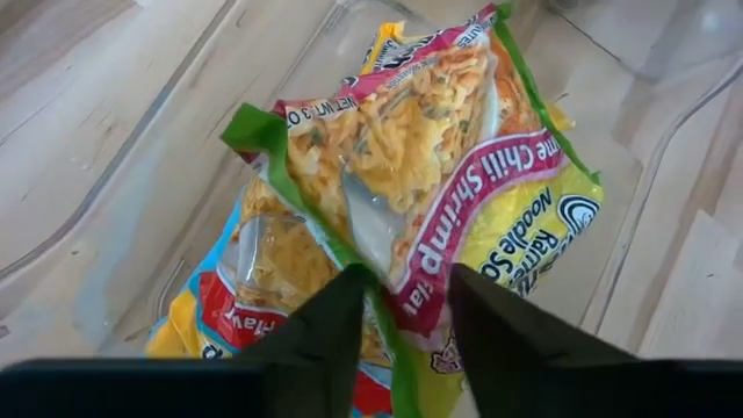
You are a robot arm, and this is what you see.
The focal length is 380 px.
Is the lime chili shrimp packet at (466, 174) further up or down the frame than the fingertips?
up
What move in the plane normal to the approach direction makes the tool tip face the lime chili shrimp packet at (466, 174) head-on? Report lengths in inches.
right by 0.7 and up by 1.0
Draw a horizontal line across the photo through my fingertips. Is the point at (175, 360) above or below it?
below
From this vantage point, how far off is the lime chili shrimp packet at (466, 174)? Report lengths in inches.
4.6
